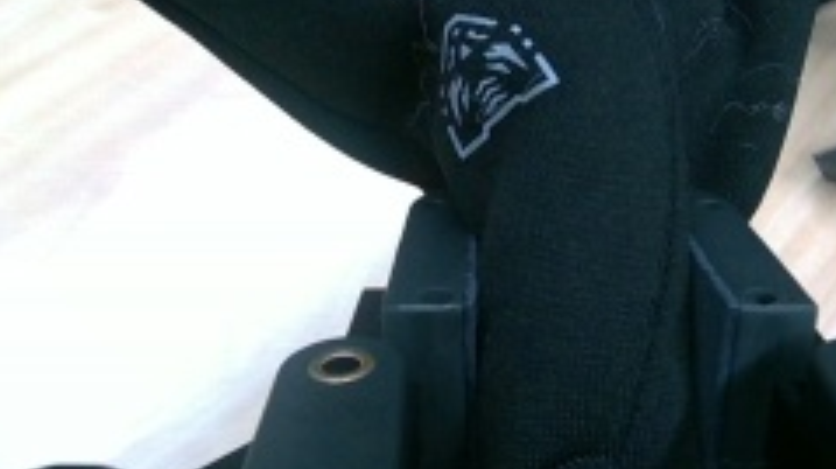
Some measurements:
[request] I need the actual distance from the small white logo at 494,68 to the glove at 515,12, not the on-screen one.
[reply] 0.8 centimetres
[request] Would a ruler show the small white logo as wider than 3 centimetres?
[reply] nope
